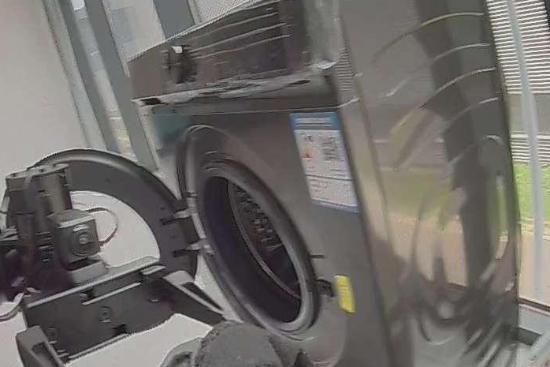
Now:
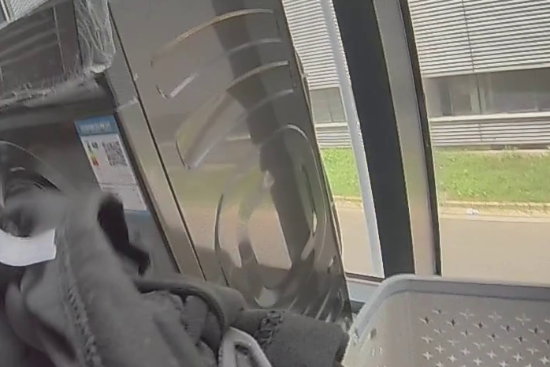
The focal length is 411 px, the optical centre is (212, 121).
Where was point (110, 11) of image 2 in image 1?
[339, 10]
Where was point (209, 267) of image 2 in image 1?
[404, 275]
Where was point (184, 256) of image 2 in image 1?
[383, 262]
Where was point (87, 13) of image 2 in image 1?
[317, 10]
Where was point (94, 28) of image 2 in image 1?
[323, 25]
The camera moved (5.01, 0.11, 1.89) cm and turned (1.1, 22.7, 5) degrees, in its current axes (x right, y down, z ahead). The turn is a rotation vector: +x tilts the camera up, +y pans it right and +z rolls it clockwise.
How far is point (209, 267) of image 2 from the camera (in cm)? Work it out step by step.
Match in image 1: (404, 275)
Lens distortion: too large to triangulate
Depth by eye: about 42.7 cm
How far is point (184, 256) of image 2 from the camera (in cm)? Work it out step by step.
Match in image 1: (383, 262)
Lens distortion: too large to triangulate
Depth by eye: about 40.4 cm
